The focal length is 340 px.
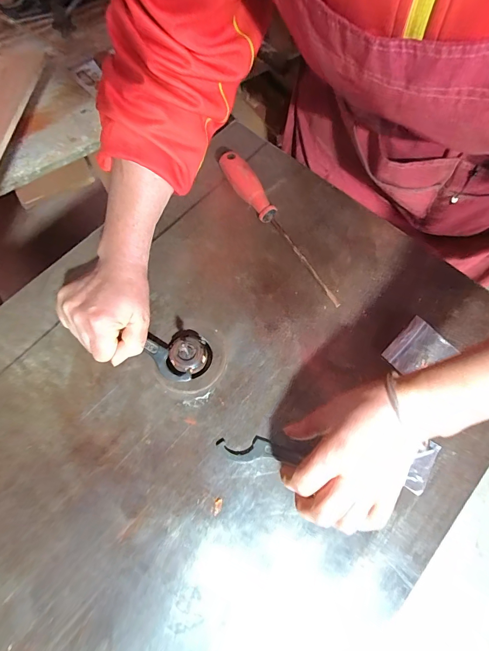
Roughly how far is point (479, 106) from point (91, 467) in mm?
445

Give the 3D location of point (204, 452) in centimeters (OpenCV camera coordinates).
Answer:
(-4.3, 13.7, 37.2)

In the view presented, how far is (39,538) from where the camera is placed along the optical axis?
34.3 centimetres

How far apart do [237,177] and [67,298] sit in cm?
26.4

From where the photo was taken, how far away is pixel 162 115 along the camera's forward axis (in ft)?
1.109

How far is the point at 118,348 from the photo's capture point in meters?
0.373

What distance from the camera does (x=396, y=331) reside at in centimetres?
41.4

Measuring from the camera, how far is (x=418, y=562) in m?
0.334

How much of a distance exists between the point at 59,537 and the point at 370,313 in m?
0.415

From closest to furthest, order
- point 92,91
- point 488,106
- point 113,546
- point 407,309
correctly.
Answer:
point 488,106 → point 113,546 → point 407,309 → point 92,91

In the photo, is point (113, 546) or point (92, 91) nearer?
point (113, 546)

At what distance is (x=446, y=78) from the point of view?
0.660ft

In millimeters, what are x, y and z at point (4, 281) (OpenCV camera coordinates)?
(-894, -165, 1281)

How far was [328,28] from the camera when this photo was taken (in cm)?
21.2

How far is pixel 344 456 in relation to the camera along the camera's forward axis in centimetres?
28.8

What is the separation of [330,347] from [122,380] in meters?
0.245

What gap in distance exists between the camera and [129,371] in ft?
1.300

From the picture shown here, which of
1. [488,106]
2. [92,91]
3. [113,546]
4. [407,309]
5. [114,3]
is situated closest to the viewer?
[488,106]

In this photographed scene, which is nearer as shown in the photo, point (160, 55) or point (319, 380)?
point (160, 55)

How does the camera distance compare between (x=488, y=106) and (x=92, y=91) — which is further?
(x=92, y=91)

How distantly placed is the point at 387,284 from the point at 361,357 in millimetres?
105

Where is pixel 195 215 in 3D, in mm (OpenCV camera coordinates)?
(-67, -152, 475)
